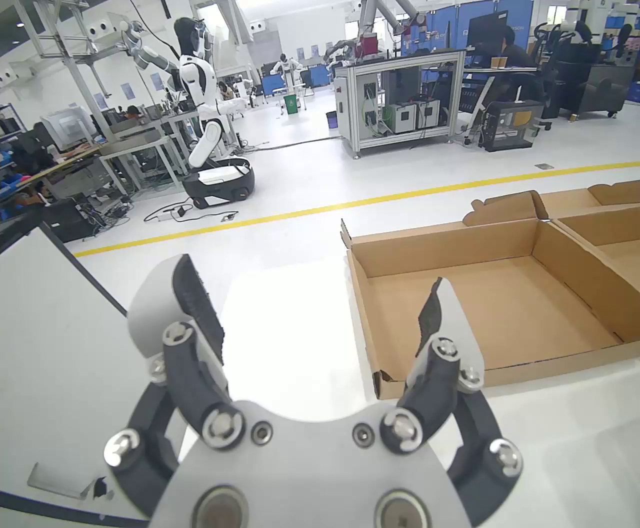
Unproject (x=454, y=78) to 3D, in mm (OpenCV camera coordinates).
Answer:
(1553, -2059, 2461)

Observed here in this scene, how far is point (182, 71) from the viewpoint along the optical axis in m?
1.815

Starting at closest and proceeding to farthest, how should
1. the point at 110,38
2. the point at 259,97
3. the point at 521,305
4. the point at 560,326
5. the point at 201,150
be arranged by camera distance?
the point at 560,326 → the point at 521,305 → the point at 201,150 → the point at 110,38 → the point at 259,97

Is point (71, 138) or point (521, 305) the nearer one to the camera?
point (521, 305)

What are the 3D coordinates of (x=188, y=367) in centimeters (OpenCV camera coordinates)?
(-3.9, 3.1, 7.3)

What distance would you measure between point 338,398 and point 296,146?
12.779 ft

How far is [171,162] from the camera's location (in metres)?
3.319

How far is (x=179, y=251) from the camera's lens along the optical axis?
6.479ft

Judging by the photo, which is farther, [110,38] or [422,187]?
[110,38]

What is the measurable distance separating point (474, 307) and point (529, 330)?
69mm

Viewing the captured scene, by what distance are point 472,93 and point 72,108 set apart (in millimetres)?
4886

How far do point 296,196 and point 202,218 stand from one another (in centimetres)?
96.2

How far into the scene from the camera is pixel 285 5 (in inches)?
180.06

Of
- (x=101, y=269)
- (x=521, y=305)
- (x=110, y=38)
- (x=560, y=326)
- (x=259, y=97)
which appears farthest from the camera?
(x=259, y=97)

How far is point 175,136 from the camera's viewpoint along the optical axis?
10.198 ft

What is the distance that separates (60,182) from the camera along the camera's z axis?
258.8cm

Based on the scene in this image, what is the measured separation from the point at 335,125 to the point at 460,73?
80.19 inches

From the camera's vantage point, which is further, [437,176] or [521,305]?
[437,176]

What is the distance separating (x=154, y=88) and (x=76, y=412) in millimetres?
5498

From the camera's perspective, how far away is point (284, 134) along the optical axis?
4225 mm

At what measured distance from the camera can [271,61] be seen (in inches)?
218.33

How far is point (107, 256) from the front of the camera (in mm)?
2146

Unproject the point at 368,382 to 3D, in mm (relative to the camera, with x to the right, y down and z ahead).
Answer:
(70, 144, 296)
